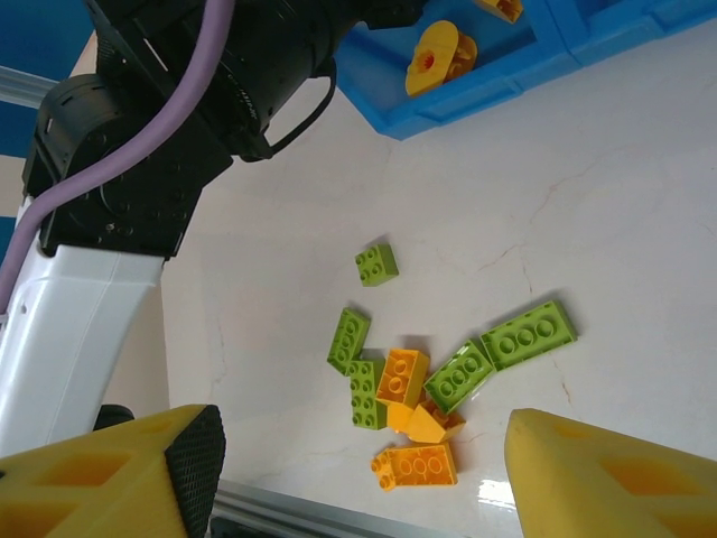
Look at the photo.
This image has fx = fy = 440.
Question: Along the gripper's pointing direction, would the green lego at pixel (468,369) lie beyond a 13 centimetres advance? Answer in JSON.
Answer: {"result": true}

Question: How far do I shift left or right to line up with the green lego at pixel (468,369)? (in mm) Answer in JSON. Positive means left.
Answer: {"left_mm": -87}

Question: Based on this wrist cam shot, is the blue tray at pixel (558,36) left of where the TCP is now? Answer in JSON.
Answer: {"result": false}

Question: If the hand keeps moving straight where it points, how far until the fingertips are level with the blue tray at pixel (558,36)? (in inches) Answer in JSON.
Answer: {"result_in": 8.8}

